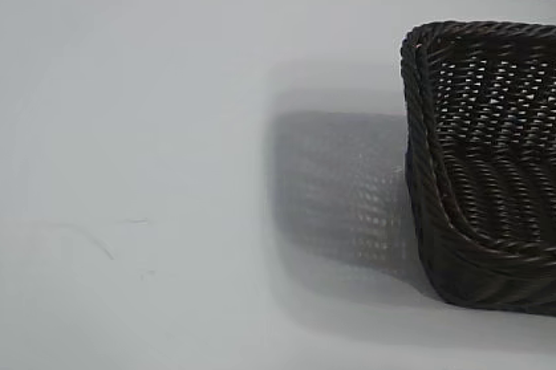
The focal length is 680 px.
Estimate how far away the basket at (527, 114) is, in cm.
45.2
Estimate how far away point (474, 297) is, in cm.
41.3
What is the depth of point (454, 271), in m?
0.396
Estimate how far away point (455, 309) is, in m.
0.433
